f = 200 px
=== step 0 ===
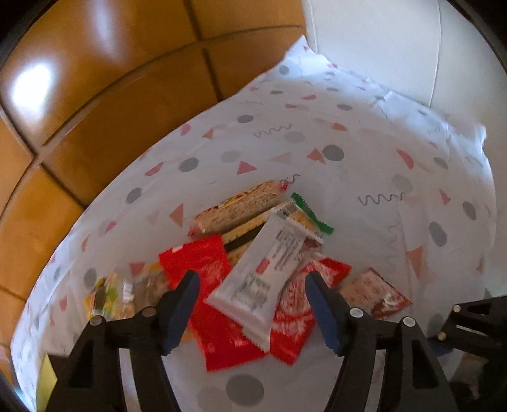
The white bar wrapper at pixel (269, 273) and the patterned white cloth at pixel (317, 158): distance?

It comes to 16.8 centimeters.

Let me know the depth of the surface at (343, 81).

Somewhere near 37.1 centimeters.

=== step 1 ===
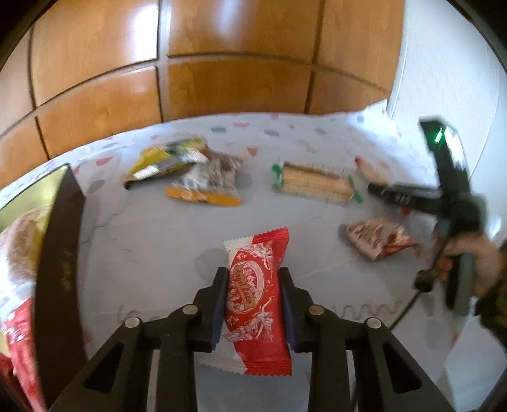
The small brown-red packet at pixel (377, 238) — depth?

Depth: 14.2 centimeters.

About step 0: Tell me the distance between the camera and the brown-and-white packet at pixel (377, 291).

Maybe 11.0 centimeters.

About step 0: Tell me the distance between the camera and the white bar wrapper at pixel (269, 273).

13.4 centimeters, roughly.

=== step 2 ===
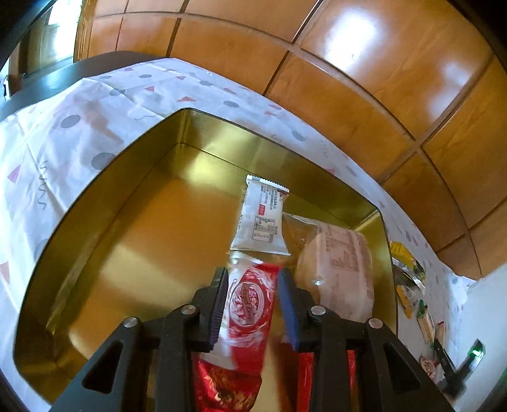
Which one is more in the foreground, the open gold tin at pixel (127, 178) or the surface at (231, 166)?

The open gold tin at pixel (127, 178) is closer to the camera.

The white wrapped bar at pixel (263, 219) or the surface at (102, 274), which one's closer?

The surface at (102, 274) is closer.

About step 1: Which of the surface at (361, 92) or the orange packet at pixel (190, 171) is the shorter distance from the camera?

The orange packet at pixel (190, 171) is nearer.

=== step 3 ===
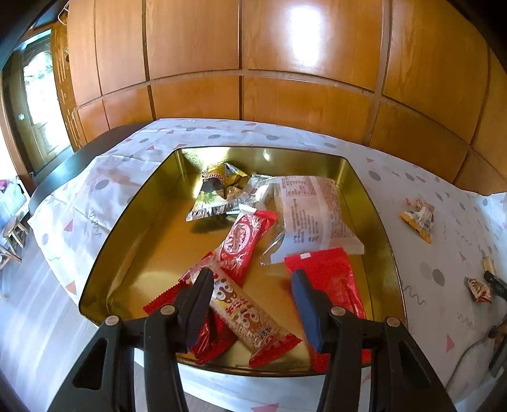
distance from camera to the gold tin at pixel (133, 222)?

Close to 20.2 centimeters.

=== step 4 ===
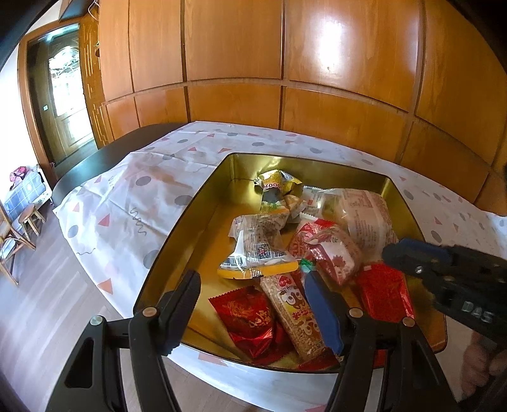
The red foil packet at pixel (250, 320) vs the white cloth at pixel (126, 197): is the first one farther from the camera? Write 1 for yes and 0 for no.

0

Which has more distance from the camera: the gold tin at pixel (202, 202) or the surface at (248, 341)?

the gold tin at pixel (202, 202)

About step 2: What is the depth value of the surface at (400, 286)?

23.5 centimeters or so.

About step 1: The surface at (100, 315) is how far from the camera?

9.6 centimeters, roughly.

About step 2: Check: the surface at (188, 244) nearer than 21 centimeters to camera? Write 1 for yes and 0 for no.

1

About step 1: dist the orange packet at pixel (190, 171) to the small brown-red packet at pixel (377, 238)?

I'd say 18.4 centimeters.

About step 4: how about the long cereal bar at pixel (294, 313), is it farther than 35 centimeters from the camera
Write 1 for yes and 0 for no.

0

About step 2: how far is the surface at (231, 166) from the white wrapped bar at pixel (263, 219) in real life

About 8.5 centimeters apart.

